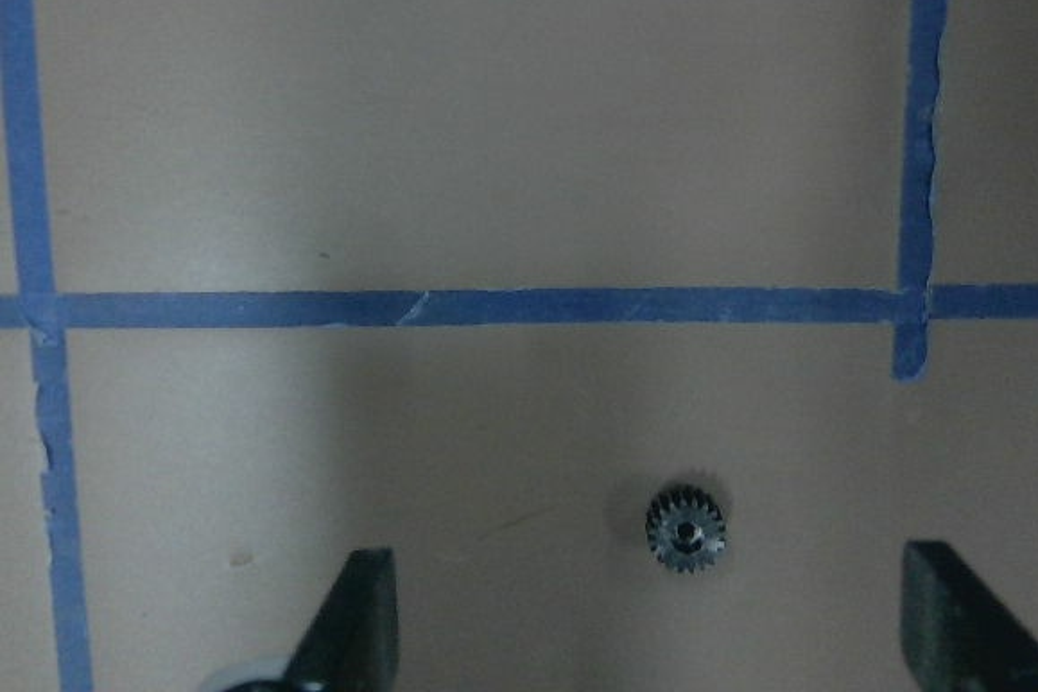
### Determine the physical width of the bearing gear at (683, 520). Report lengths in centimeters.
2.2 cm

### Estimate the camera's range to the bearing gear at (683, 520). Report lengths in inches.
9.2 in

